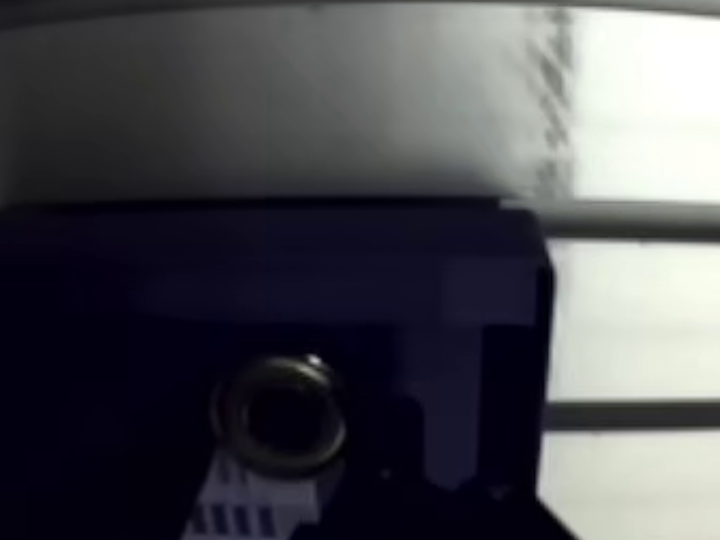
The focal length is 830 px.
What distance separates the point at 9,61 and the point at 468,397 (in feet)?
0.42

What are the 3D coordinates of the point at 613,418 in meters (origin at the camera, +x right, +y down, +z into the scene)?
(0.062, 0.036, 0.193)

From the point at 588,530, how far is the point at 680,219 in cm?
8.7

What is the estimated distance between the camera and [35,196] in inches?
6.98

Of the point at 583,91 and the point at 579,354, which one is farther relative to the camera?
the point at 579,354

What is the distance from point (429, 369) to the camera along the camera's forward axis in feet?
0.60

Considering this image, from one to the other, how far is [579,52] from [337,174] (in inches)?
2.18

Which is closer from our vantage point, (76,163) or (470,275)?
(470,275)

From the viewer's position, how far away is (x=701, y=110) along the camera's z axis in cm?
15.8

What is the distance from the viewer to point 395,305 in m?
0.15

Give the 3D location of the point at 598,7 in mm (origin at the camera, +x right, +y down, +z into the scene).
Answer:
(46, -53, 152)

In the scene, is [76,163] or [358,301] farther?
[76,163]

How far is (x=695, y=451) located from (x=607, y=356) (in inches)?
1.52

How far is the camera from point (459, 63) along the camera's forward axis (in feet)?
0.52

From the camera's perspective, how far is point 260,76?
163 mm

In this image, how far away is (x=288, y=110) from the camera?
16.6cm

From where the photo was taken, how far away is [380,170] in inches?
6.67

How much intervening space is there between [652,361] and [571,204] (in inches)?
1.67

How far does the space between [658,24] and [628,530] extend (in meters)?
0.13

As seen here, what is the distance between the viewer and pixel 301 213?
0.16 metres

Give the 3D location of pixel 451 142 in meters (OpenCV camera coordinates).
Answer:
(0.018, -0.026, 0.166)
